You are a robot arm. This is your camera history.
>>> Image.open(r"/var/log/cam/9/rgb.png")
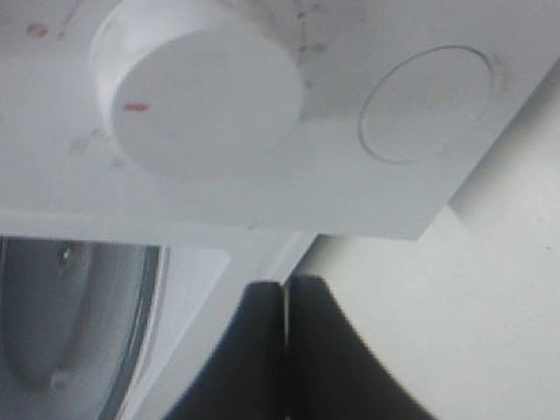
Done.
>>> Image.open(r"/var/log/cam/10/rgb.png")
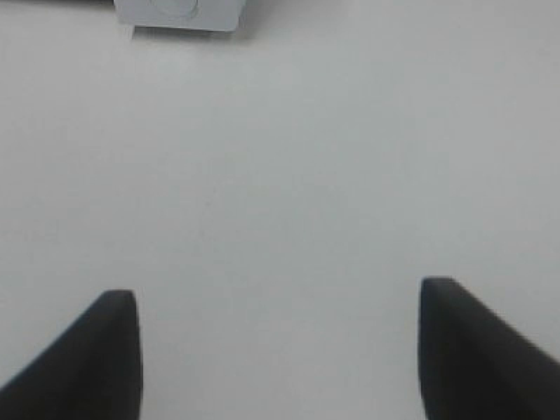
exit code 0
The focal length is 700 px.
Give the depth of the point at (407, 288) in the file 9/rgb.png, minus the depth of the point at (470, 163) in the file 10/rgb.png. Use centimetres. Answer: -23.2 cm
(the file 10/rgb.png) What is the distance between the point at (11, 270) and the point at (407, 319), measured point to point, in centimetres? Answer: 22.7 cm
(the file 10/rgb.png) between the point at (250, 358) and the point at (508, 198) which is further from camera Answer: the point at (508, 198)
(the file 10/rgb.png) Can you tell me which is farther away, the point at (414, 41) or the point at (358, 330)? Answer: the point at (414, 41)
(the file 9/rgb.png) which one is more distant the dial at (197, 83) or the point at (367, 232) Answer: the point at (367, 232)
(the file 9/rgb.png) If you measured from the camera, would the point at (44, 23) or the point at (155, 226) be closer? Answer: the point at (44, 23)
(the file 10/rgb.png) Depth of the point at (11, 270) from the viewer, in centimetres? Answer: 41.1 cm
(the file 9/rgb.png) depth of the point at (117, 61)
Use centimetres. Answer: 11.5 cm
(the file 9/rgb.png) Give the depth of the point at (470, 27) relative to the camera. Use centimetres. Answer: 15.3 cm
